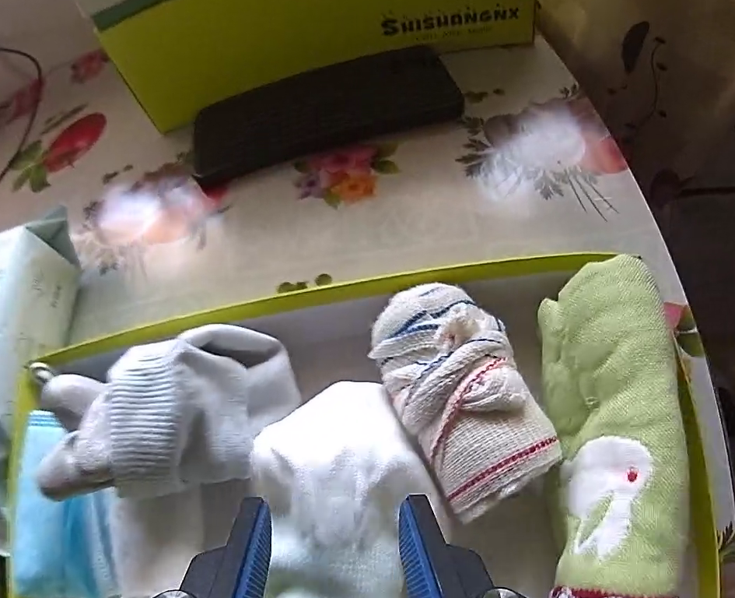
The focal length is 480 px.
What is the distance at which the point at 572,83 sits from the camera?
0.877 ft

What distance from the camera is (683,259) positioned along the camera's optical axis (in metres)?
0.39

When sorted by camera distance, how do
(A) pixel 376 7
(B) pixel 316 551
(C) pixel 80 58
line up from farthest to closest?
(C) pixel 80 58, (A) pixel 376 7, (B) pixel 316 551

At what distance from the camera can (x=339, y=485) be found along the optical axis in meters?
0.13

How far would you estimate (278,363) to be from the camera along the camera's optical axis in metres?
0.18

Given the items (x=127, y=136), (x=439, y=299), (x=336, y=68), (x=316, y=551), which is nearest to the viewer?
(x=316, y=551)

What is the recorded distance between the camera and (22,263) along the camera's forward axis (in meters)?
0.20

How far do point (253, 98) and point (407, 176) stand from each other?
12.4 centimetres

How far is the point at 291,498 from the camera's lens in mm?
131

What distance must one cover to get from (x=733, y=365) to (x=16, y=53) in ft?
2.75

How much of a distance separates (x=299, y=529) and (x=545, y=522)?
92mm

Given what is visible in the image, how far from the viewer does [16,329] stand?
0.619 feet

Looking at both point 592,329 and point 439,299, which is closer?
point 592,329

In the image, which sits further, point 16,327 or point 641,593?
point 16,327

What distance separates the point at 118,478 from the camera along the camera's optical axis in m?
0.13

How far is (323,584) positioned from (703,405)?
6.54 inches

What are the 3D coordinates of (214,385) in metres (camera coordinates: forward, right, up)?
(0.152, -0.051, -0.028)

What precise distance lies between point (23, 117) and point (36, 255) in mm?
323

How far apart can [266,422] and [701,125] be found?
1.175 ft

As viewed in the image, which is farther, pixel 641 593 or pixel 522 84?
pixel 522 84

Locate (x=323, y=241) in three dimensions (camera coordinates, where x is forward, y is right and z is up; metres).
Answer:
(0.235, -0.021, 0.028)

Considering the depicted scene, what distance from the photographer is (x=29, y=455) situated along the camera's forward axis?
0.537 ft

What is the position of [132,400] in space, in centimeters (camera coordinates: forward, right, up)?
(14.0, -7.7, -3.1)
